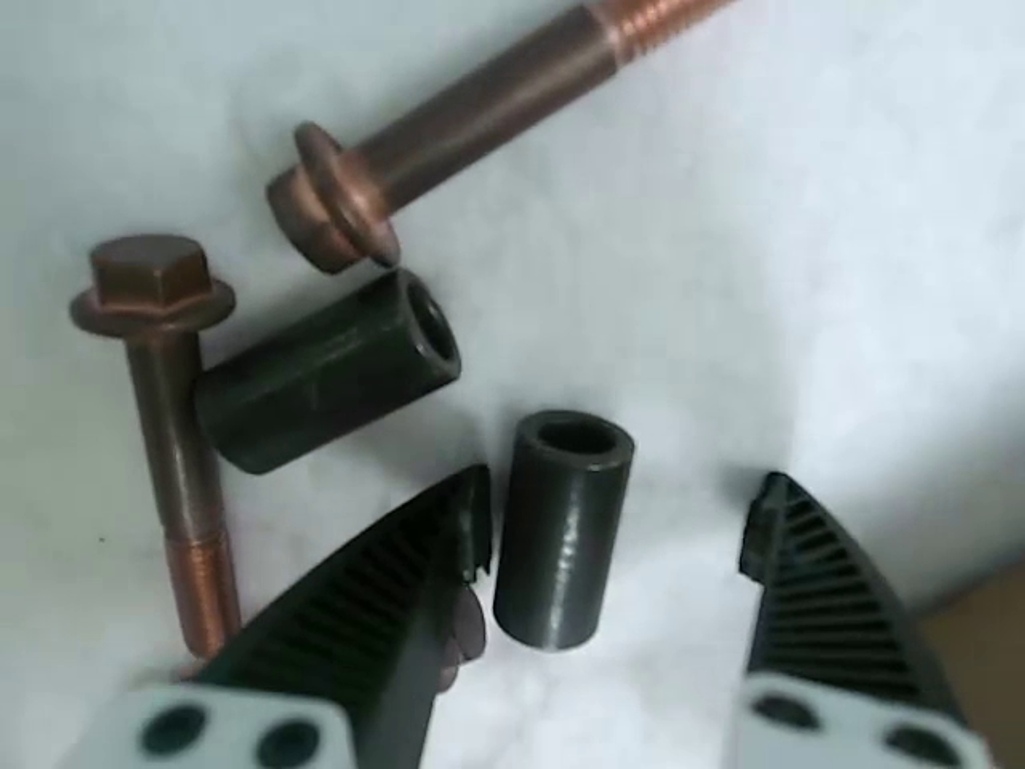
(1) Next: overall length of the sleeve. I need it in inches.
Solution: 1.4 in
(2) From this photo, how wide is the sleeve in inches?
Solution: 0.7 in
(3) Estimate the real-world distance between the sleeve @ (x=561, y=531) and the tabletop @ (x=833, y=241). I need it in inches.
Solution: 2.2 in
